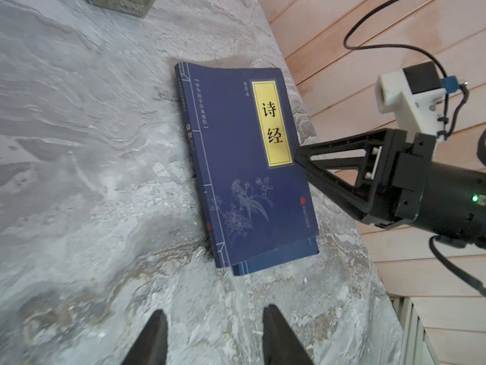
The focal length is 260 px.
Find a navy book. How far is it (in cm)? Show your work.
Position in the image: (241, 132)
Edges: (227, 69), (267, 251)
Span in the image = √((267 − 227)² + (251 − 69)²) = 186 px
Actual span ≈ 17.7 cm
Distance from the camera = focal length × actual span ÷ span in the image = 260 × 17.7 ÷ 186 = 24.7 cm
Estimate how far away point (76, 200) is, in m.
0.17
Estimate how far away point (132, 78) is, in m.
0.23
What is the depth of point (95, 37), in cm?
21.4
